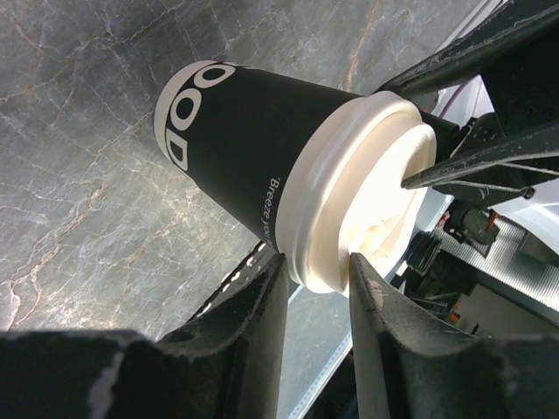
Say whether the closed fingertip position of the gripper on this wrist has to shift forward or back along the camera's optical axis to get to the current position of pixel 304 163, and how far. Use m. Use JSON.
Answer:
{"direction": "back", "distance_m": 0.021}

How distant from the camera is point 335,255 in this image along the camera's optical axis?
129mm

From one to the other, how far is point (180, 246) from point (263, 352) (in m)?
0.173

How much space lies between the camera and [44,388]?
33 mm

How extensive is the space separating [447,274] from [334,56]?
159.27 inches

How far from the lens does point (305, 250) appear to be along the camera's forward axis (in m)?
0.129

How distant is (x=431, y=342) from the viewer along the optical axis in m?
0.062

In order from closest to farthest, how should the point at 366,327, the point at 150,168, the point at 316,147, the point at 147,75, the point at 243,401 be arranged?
the point at 243,401 < the point at 366,327 < the point at 316,147 < the point at 147,75 < the point at 150,168

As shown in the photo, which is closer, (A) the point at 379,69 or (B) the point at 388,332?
(B) the point at 388,332

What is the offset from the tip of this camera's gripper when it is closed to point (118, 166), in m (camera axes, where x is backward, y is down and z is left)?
(-0.043, -0.040, 0.092)

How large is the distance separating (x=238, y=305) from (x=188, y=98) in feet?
0.378

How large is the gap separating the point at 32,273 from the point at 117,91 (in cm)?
9.2

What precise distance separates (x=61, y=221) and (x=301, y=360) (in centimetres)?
46.0

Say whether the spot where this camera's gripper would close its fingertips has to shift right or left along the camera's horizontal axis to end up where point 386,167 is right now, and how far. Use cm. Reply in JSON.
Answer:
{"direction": "right", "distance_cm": 2.2}

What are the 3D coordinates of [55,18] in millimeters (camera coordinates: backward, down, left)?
(-145, -69, 80)

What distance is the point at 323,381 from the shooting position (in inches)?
29.31

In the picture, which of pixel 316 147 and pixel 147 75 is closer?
pixel 316 147

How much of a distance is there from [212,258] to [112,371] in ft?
0.832

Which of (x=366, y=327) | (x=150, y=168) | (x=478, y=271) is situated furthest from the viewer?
(x=478, y=271)

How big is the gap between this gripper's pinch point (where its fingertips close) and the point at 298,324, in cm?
35.3

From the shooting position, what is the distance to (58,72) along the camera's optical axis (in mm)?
154

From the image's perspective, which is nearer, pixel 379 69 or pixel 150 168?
pixel 150 168

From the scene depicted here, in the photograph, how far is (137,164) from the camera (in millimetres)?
199

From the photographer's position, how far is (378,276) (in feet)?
0.365

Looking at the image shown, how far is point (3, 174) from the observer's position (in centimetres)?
15.7

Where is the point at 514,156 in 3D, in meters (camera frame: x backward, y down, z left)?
(-0.138, -0.021, -0.092)

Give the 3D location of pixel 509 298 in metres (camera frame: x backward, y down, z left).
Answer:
(-3.459, 0.871, -2.255)
